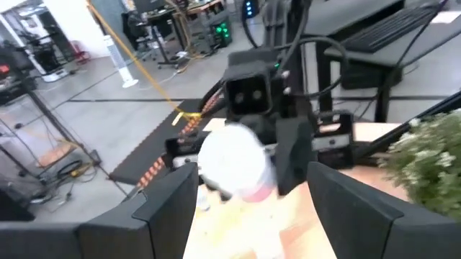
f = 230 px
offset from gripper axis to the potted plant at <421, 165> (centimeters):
26.9 right / 10.7 down
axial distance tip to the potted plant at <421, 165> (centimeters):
20.8
